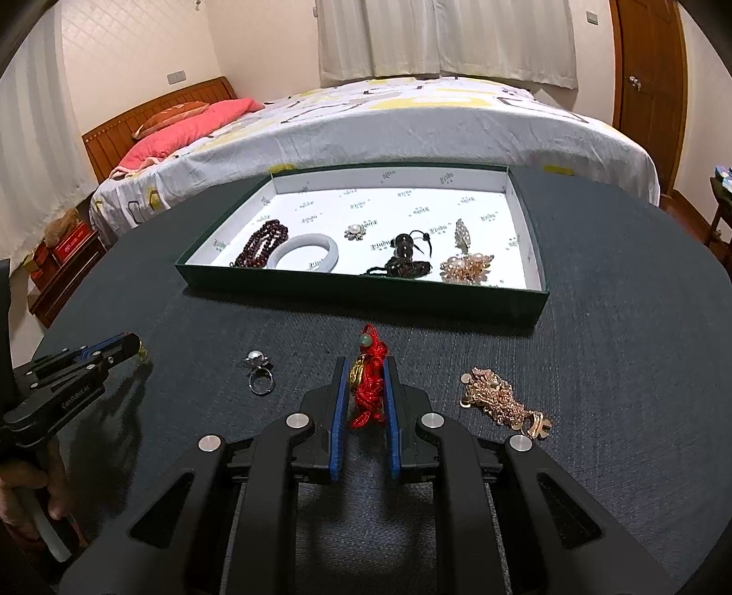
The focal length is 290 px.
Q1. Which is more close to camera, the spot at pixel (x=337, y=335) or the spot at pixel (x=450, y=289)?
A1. spot at pixel (x=450, y=289)

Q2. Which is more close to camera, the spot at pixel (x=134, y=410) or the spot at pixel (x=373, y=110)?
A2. spot at pixel (x=134, y=410)

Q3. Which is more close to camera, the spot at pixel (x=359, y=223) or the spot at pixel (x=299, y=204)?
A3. spot at pixel (x=359, y=223)

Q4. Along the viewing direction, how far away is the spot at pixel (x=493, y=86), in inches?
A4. 37.8

